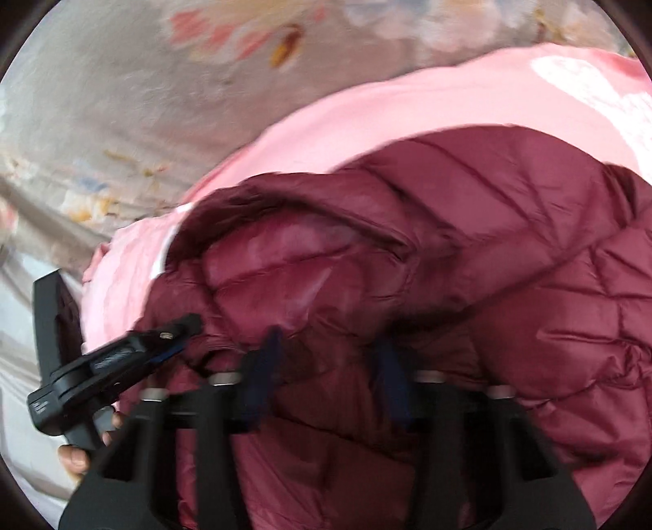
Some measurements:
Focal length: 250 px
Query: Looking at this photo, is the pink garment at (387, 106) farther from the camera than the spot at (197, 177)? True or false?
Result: false
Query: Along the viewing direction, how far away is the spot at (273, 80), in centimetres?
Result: About 20.9 cm.
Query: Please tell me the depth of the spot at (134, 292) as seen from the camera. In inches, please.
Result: It's about 13.3 in away.
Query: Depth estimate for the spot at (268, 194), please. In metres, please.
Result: Close to 0.145 m.
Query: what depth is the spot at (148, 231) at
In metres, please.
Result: Around 0.413 m.
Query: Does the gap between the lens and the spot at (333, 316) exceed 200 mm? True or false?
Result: false
